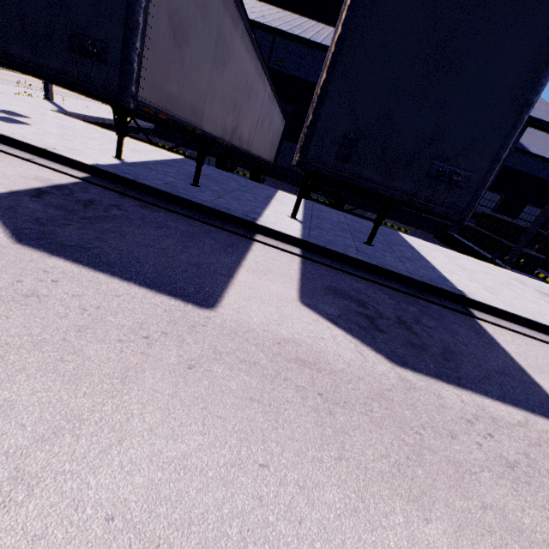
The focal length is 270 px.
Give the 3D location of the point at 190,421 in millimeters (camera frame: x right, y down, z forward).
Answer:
(-648, 1128, 2105)

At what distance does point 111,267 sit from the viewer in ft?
11.6

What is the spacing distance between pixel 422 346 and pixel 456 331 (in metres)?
1.39

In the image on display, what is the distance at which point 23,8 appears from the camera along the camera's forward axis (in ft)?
11.5

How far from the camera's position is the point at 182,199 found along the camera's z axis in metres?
6.18

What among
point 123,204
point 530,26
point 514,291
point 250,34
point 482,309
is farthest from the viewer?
point 514,291

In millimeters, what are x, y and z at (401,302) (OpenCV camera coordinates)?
(2522, 552, 5434)

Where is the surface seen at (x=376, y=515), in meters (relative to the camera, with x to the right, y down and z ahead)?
(0.71, 1.69, 1.93)

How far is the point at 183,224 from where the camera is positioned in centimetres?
552

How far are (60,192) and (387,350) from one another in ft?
20.3

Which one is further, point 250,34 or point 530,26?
point 250,34

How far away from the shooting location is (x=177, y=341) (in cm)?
277

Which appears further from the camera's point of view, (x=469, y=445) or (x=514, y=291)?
(x=514, y=291)

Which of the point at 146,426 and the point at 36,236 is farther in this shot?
the point at 36,236

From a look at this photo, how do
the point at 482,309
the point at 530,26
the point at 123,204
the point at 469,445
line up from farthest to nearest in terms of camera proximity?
the point at 482,309, the point at 123,204, the point at 530,26, the point at 469,445

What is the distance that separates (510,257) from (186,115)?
46.6ft

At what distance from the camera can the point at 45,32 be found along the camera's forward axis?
140 inches

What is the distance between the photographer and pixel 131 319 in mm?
2844

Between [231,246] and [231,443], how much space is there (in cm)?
373

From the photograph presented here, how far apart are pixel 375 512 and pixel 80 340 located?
272 cm

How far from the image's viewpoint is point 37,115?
934 centimetres

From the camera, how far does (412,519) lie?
1.98 m

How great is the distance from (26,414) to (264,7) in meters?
18.9
